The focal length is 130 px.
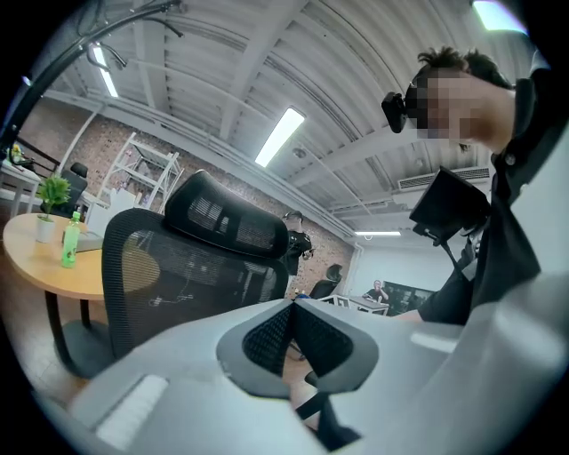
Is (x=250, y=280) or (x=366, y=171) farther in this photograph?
(x=366, y=171)

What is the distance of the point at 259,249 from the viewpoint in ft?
1.28

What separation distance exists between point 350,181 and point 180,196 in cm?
277.0

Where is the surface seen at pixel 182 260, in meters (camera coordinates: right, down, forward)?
(-0.221, 0.064, 0.237)

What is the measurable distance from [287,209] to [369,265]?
313.7cm

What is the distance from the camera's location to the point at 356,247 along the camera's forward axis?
4.12m

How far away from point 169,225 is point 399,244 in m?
4.42

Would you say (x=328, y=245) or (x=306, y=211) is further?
(x=328, y=245)

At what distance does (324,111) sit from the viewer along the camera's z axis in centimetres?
134.4

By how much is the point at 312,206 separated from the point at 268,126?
1940 millimetres

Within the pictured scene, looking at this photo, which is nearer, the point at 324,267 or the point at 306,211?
the point at 306,211

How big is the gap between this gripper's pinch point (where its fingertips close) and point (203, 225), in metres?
0.25

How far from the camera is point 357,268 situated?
162.92 inches

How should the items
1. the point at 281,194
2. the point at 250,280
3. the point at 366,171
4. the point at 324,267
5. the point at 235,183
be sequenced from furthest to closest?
the point at 324,267
the point at 281,194
the point at 235,183
the point at 366,171
the point at 250,280

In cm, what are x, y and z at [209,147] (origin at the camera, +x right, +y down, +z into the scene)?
(-151.5, -159.6, 214.6)

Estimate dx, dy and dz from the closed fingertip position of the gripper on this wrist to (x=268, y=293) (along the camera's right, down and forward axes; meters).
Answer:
(-0.074, 0.157, 0.310)

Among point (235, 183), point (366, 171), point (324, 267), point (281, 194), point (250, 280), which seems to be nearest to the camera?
point (250, 280)

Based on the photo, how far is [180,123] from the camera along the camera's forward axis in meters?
1.61

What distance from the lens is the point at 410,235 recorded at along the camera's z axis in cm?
290.1

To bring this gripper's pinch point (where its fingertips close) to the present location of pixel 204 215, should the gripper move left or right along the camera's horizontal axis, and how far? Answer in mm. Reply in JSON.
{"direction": "left", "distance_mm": 187}

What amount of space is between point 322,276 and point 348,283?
124.0 centimetres

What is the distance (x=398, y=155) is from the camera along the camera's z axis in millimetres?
1453

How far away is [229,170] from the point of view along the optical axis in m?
2.47

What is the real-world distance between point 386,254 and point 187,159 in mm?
5535

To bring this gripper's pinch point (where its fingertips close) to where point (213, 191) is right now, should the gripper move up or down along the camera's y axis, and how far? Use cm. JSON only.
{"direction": "up", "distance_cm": 14.2}

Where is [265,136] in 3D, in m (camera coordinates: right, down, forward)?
(-0.379, -1.590, 1.987)

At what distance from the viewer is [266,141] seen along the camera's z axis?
4.906 ft
